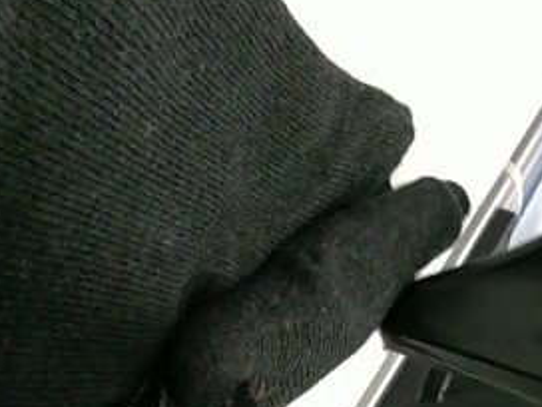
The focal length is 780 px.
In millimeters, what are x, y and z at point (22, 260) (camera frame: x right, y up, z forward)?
(-28, -6, 86)

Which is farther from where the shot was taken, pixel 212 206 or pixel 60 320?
pixel 212 206

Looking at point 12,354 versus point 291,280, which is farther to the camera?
point 291,280

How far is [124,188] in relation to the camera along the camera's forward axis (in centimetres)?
9.9

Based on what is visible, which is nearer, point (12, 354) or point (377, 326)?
point (12, 354)

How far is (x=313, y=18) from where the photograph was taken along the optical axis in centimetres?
15.2

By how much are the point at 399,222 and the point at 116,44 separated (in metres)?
0.091

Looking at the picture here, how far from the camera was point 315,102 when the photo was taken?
14.4cm

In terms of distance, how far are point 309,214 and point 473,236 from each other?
0.266 metres

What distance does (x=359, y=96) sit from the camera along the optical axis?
15.9 centimetres

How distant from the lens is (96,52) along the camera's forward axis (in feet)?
0.284

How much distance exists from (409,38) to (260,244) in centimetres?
8.7

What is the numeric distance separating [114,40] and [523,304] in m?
0.105

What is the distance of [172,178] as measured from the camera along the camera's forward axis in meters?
0.109

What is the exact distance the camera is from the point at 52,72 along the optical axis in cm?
8.1

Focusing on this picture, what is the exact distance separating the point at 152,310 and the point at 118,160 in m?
0.028

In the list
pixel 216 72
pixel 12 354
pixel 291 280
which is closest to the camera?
pixel 12 354

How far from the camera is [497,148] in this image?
38.4 cm

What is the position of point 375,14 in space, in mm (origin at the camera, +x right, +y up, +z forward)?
(23, 41, 181)

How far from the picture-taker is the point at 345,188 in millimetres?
168

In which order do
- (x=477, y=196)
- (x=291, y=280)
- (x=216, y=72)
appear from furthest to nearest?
(x=477, y=196) → (x=291, y=280) → (x=216, y=72)

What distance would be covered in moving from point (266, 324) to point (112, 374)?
0.035 meters

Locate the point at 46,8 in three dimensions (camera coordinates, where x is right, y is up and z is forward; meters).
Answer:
(-0.022, 0.019, 0.077)
